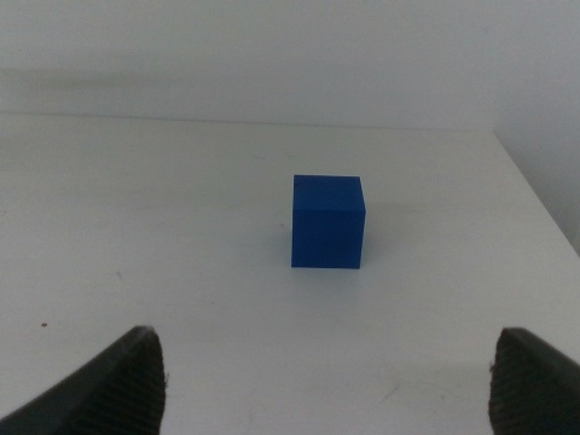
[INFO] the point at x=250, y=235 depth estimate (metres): 0.44
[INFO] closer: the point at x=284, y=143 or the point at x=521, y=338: point at x=521, y=338
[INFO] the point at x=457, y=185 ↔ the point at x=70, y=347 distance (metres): 0.37
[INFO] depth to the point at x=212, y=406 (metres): 0.29
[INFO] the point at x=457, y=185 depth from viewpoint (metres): 0.52
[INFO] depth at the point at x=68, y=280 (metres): 0.38
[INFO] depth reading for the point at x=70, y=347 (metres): 0.33
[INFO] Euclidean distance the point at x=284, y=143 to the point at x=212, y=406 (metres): 0.36
